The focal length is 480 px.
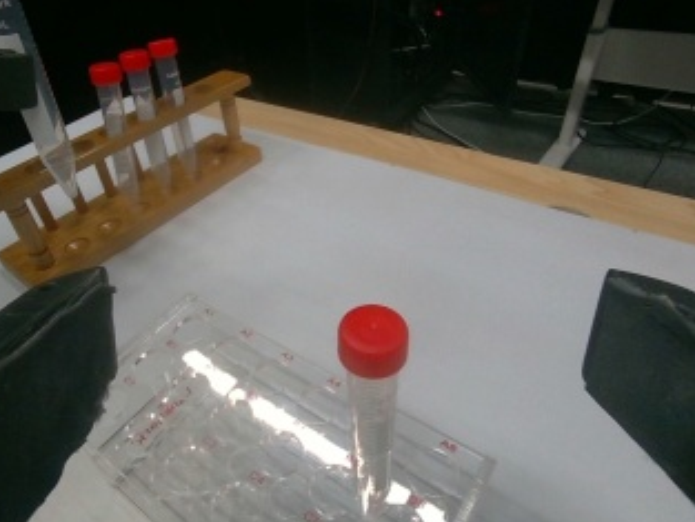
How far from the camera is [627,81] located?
151.8 centimetres

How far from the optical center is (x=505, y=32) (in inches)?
62.56

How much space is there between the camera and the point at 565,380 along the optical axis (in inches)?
10.97

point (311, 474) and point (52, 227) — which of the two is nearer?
point (311, 474)

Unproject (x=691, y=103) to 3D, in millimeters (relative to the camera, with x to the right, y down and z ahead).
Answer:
(1220, -564, 1843)

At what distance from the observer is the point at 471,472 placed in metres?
0.17

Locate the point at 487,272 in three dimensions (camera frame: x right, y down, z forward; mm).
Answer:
(96, 8, 347)

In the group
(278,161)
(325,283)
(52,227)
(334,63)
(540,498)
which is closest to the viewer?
(540,498)

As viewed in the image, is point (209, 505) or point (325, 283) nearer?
point (209, 505)

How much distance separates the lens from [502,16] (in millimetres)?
1592

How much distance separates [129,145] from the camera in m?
0.35

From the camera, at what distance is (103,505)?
0.738 feet

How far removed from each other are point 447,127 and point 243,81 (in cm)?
157.5

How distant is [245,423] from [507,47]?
1.68 m

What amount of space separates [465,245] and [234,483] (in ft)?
0.84

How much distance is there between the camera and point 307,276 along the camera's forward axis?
34.7cm

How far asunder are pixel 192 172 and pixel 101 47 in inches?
43.29
